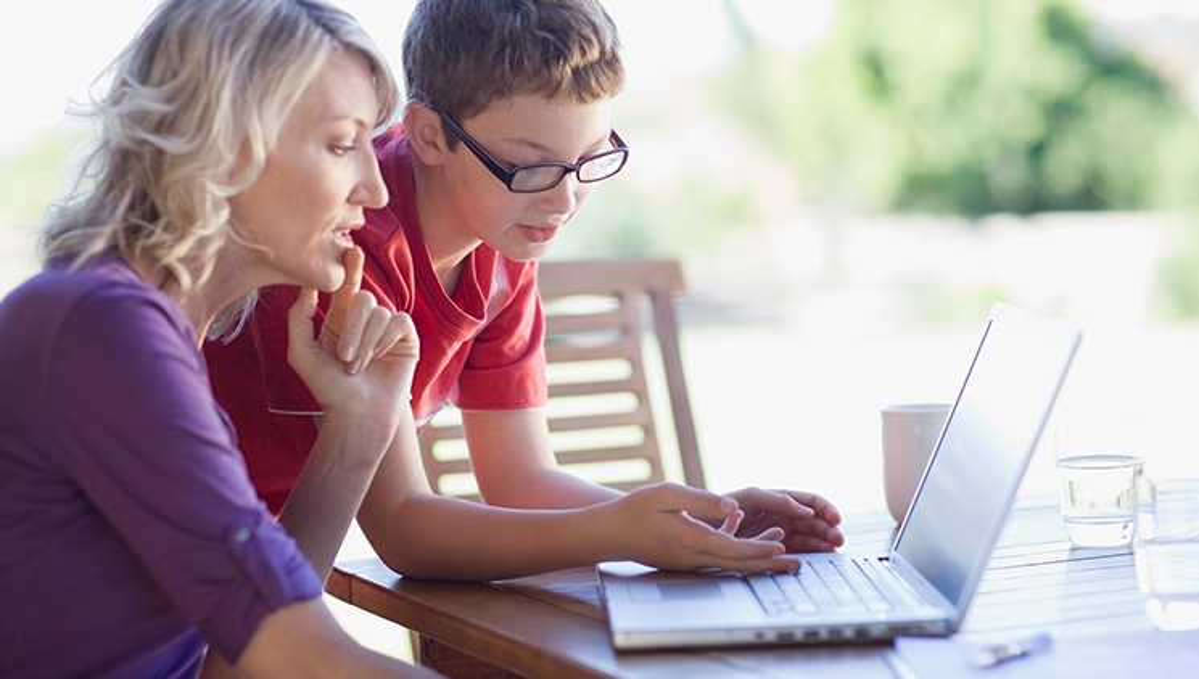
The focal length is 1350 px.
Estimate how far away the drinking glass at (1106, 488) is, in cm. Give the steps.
Edges: (1100, 411), (1100, 547)
True size across the line of sight ≈ 14.8 cm
Size in the image = 547 - 411 = 136 px
Depth = focal length × true size / size in the image = 1350 × 14.8 / 136 = 146.9 cm
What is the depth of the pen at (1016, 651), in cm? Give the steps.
Edges: (970, 662), (1051, 636)
True size across the line of sight ≈ 6.6 cm
Size in the image = √((1051 - 970)² + (662 - 636)²) = 85 px
Depth = focal length × true size / size in the image = 1350 × 6.6 / 85 = 104.8 cm
